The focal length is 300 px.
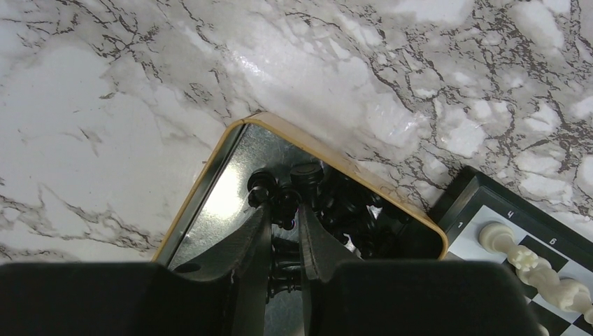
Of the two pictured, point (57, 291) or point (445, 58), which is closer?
point (57, 291)

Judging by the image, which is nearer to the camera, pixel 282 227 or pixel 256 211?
pixel 256 211

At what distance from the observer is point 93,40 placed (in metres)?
0.165

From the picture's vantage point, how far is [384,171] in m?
0.180

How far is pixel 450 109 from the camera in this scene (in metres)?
0.171

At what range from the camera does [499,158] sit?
177mm

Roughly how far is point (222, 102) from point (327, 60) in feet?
0.207

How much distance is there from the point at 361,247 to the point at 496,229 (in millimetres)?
75

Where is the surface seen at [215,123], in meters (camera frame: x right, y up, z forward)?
(-0.049, 0.028, 0.175)

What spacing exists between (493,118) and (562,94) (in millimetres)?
39

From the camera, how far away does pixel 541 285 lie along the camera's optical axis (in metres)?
0.164

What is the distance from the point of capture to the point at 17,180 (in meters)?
0.186

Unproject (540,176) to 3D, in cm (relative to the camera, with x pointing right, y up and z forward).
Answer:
(14.4, -0.3, 17.9)

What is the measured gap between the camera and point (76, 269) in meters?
0.033

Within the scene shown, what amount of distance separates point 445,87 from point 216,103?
0.424 ft

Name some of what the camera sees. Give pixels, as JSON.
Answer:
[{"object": "gold tray", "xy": [336, 157]}]

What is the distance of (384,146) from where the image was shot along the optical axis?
6.96 inches

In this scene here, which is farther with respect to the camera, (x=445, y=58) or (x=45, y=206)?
(x=45, y=206)
